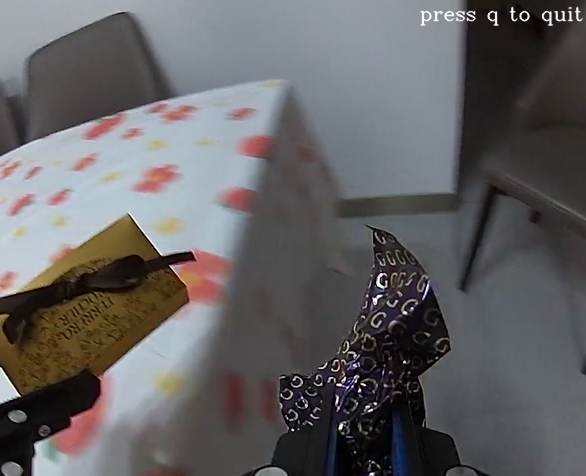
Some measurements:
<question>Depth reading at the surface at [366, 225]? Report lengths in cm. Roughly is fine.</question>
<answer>140 centimeters</answer>
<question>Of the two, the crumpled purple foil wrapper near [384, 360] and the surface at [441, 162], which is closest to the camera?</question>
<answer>the crumpled purple foil wrapper near [384, 360]</answer>
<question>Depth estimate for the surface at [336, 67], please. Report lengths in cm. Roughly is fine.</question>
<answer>109 centimeters</answer>
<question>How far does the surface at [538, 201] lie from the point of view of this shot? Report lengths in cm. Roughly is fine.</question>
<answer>75 centimeters</answer>
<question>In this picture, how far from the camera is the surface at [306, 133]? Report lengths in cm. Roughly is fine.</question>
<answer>64 centimeters</answer>
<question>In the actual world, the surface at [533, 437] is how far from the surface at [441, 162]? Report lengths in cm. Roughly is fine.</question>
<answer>87 centimeters</answer>
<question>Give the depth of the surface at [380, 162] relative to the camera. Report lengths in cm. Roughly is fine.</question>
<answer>129 centimeters</answer>
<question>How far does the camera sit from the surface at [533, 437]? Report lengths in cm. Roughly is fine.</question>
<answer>77 centimeters</answer>
